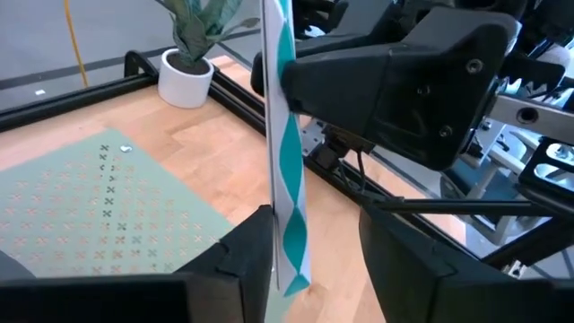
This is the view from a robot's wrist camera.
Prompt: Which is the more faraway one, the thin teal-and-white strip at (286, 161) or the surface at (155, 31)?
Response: the surface at (155, 31)

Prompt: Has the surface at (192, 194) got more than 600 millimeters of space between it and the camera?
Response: nope

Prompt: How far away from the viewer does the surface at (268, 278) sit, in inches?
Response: about 4 inches

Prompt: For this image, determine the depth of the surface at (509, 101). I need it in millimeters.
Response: about 112 millimeters

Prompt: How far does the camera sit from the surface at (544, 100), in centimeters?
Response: about 11 centimeters

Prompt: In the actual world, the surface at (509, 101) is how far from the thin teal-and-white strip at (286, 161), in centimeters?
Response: about 9 centimeters

